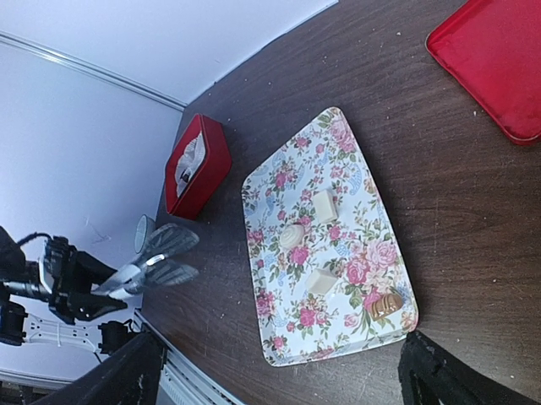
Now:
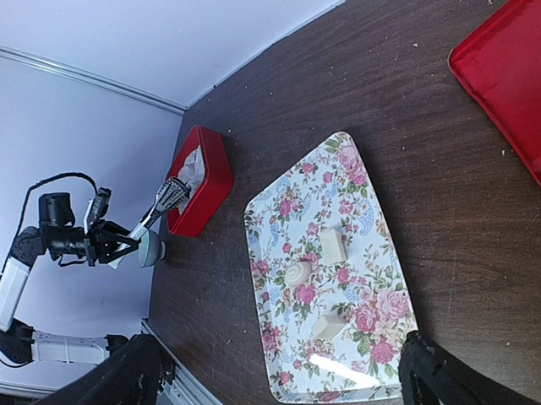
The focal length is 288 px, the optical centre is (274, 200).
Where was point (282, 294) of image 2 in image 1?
[277, 259]
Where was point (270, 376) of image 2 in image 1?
[264, 341]
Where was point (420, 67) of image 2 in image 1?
[402, 51]
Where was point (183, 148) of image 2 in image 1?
[184, 137]
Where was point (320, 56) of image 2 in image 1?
[315, 49]
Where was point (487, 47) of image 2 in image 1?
[460, 31]
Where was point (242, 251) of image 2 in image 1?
[238, 225]
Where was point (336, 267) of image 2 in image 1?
[328, 225]
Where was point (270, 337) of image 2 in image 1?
[263, 303]
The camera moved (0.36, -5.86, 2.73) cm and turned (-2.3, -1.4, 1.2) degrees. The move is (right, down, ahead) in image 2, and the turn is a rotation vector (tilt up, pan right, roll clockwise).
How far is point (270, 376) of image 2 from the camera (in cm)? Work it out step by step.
In image 1: (264, 341)
Lens distortion: too large to triangulate
Estimated depth ≈ 32.5 cm
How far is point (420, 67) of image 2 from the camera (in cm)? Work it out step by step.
In image 1: (402, 51)
Lens distortion: too large to triangulate
Estimated depth ≈ 27.3 cm
